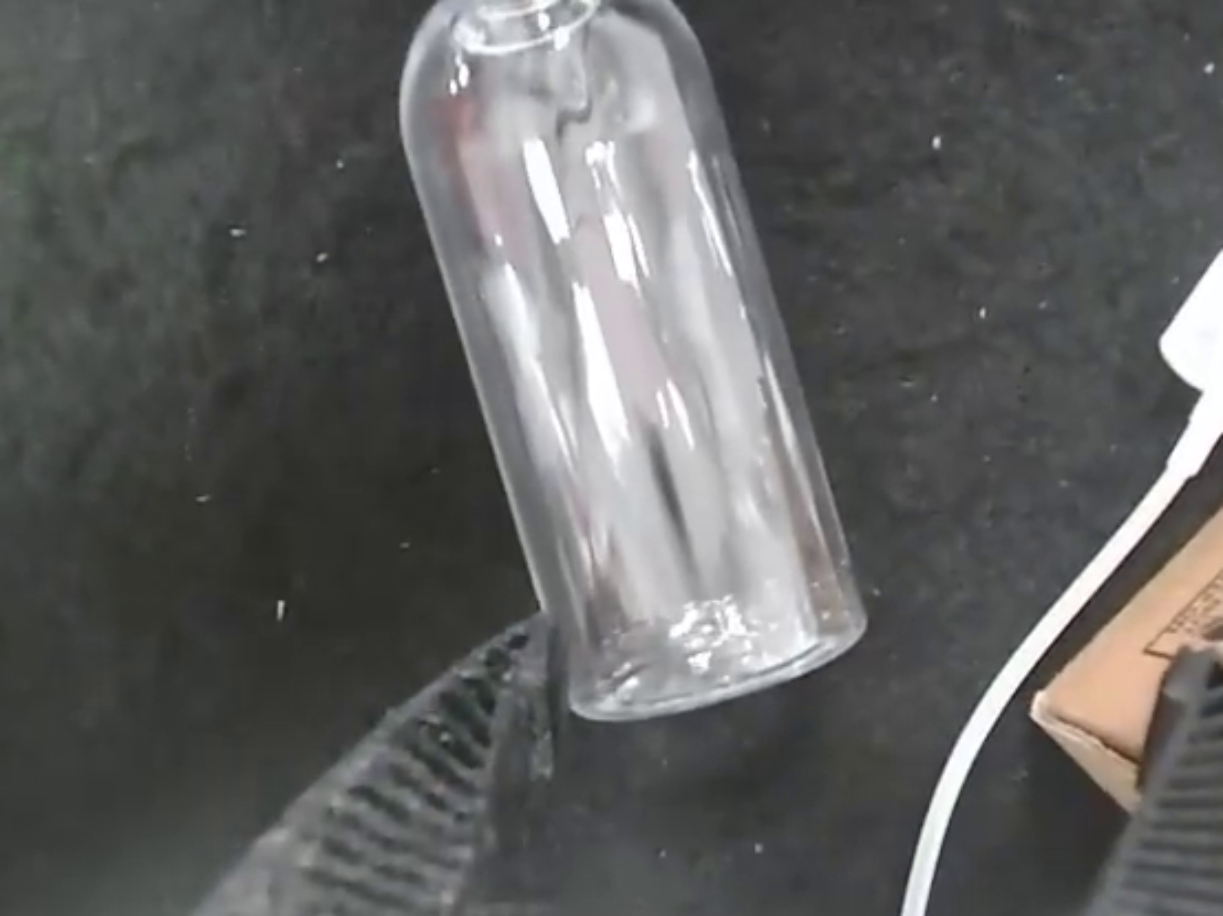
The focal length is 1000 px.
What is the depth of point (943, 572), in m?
0.16
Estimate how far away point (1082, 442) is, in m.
0.16
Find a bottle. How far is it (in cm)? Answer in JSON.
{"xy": [577, 182], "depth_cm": 13.4}
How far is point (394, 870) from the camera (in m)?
0.09
